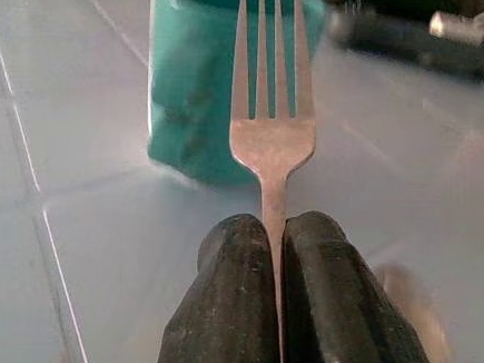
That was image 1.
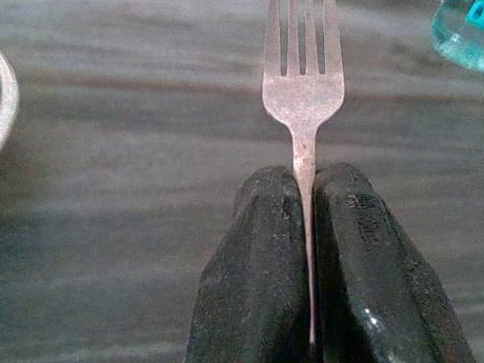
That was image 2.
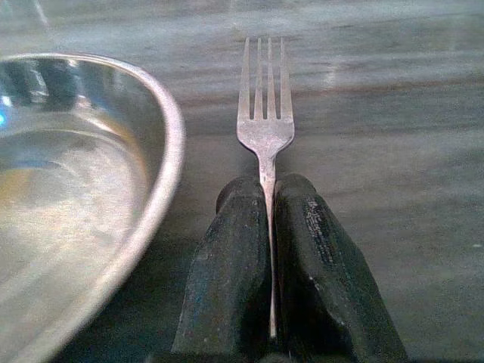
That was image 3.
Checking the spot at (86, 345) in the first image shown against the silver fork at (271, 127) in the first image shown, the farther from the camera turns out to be the spot at (86, 345) in the first image shown.
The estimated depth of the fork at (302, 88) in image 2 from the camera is 12 cm.
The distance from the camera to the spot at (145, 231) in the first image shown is 20 cm.
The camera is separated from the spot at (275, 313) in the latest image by 7 cm.
